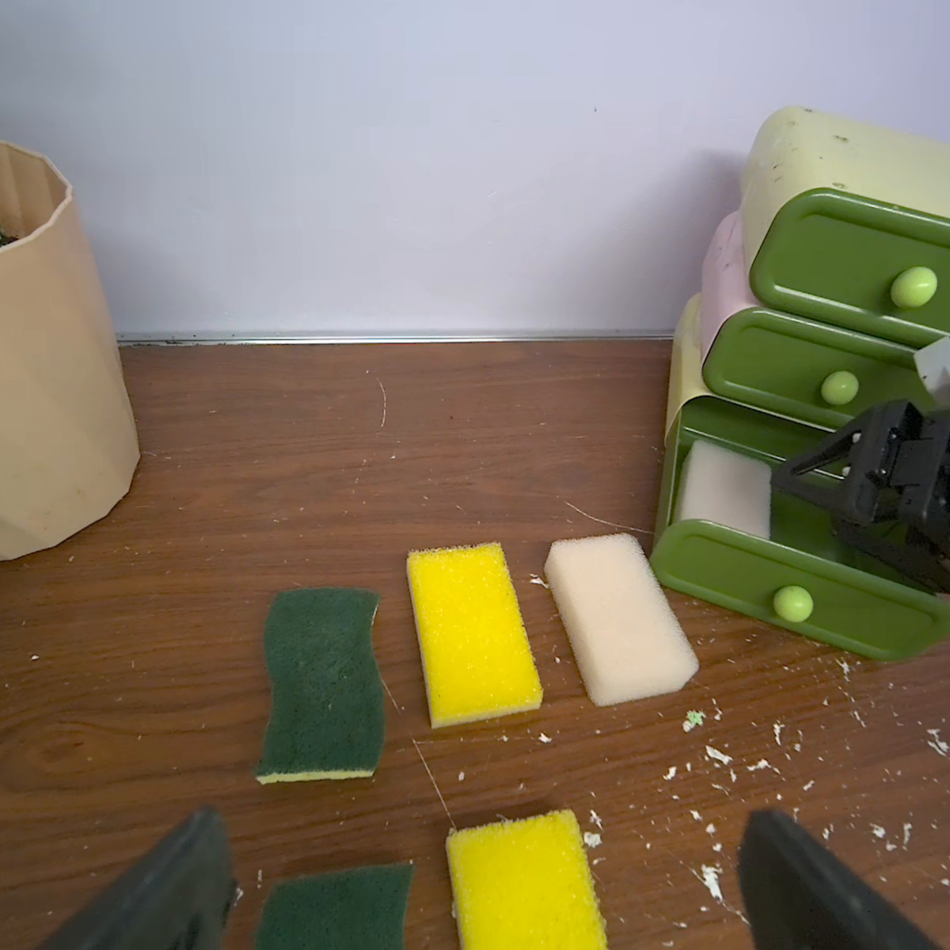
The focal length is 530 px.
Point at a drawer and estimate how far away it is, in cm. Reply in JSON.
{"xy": [810, 370], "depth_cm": 41.6}
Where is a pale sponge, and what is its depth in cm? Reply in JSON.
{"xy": [726, 480], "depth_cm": 45.1}
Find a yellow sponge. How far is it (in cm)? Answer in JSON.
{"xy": [473, 638], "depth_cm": 34.5}
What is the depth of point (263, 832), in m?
0.281
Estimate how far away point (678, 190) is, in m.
0.555
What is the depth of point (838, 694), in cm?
37.9
